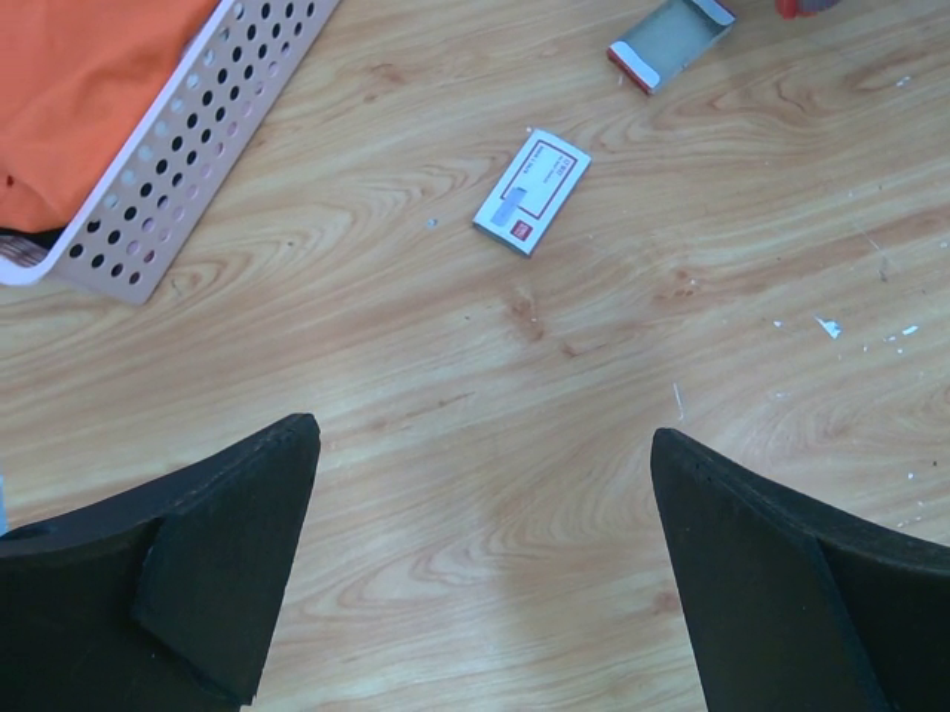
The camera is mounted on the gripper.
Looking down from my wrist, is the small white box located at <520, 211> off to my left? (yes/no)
No.

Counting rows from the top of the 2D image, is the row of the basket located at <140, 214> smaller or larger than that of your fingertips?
The row number is smaller for the basket located at <140, 214>.

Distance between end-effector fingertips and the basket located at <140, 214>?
Around 261 millimeters, I'd say.

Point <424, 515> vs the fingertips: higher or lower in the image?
In the image, point <424, 515> appears lower than the fingertips.

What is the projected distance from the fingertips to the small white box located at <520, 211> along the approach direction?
196 millimeters.

